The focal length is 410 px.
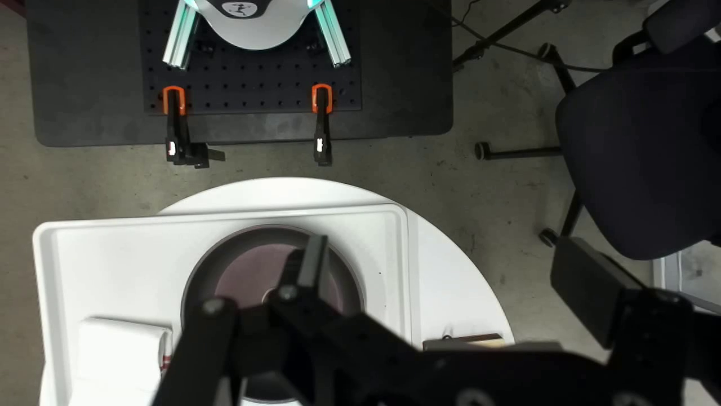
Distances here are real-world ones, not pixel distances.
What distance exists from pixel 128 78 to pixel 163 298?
38.3 cm

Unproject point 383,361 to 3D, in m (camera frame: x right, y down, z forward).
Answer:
(0.005, 0.032, 0.083)

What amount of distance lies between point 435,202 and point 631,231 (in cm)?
61.6

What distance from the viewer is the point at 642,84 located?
38.80 inches

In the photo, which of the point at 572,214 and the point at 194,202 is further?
the point at 572,214

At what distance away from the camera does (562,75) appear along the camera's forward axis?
4.573 ft

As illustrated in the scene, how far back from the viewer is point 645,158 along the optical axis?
1.001m

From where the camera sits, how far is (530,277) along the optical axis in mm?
1511

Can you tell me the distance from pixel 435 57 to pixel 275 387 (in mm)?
624

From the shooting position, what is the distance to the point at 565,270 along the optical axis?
0.152m

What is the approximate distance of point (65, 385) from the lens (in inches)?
29.16

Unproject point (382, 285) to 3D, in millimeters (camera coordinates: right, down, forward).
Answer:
(41, 150, 762)

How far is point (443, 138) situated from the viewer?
1.472 m

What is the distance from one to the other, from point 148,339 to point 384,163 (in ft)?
3.118

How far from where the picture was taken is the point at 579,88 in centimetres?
100.7

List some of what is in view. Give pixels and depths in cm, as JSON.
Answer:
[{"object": "round white table", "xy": [445, 277], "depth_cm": 76.2}]

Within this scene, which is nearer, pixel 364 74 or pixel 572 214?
pixel 364 74

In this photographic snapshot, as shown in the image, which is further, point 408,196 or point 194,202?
point 408,196
